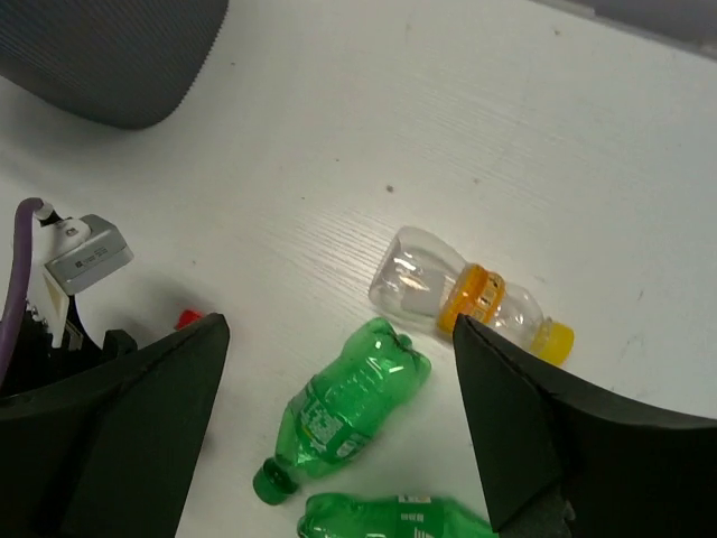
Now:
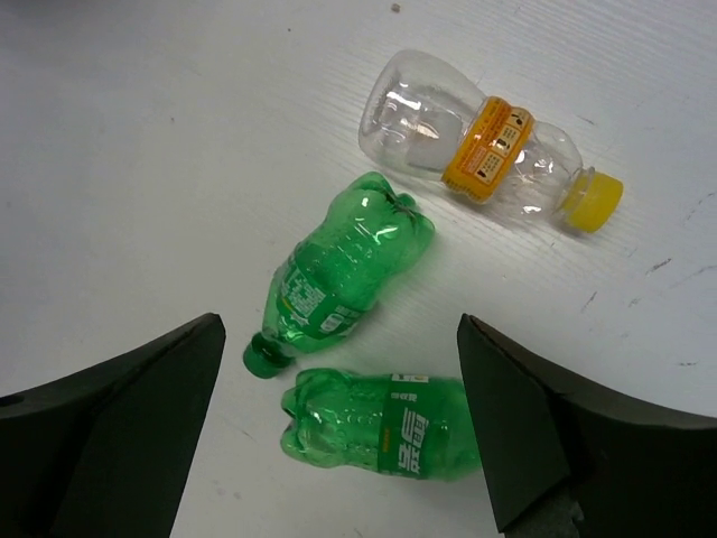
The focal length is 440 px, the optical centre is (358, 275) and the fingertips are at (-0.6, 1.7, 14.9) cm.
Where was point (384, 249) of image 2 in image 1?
[393, 383]
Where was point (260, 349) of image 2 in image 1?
[272, 473]
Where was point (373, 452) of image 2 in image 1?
out of view
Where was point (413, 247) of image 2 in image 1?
[415, 380]
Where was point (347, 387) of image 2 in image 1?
[354, 510]
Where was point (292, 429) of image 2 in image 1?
out of view
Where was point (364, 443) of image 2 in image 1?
out of view
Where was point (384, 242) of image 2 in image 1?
[393, 377]
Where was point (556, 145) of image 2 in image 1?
[522, 301]
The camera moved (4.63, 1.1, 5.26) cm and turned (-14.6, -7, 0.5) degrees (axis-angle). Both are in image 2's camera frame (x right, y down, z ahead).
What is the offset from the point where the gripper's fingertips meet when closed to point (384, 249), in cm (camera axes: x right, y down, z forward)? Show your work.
Same point in image 1: (393, 383)
Lens distortion: small
Without the rotation = (393, 383) rotated by (14.6, 7, -0.5) degrees = (447, 269)
Shift in x = 447 - 384 = 63 px
Pixels from centre = 447 - 358 = 89 px
Depth = (focal length * move right - pixels from centre * move ahead) / shift = (440 * 4.63 - 89 * 5.26) / 63 = (2037.2 - 468.14) / 63 = 1569.06 / 63 = 24.9 cm
Right of the camera = (x - centre x) * depth / focal length = (384 - 358) * 24.9 / 440 = 1.5 cm
Down from the camera = (y - centre y) * depth / focal length = (249 - 275) * 24.9 / 440 = -1.5 cm
Offset = (right, down, depth) - fingertips = (1.5, -1.5, 24.9) - (-0.6, 1.7, 14.9) = (2.1, -3.2, 10.0) cm
Between the fingers? no
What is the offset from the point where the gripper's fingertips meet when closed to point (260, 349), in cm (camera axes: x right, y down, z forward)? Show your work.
Same point in image 1: (272, 473)
Lens distortion: small
Without the rotation = (272, 473) rotated by (14.6, 7, -0.5) degrees = (332, 348)
Shift in x = 332 - 260 = 72 px
Pixels from centre = 332 - 358 = -26 px
Depth = (focal length * move right - pixels from centre * move ahead) / shift = (440 * 4.63 - (-26) * 5.26) / 72 = (2037.2 - (-136.76)) / 72 = 2173.96 / 72 = 30.2 cm
Right of the camera = (x - centre x) * depth / focal length = (260 - 358) * 30.2 / 440 = -6.7 cm
Down from the camera = (y - centre y) * depth / focal length = (349 - 275) * 30.2 / 440 = 5.1 cm
Offset = (right, down, depth) - fingertips = (-6.7, 5.1, 30.2) - (-0.6, 1.7, 14.9) = (-6.1, 3.4, 15.3) cm
Between the fingers? no
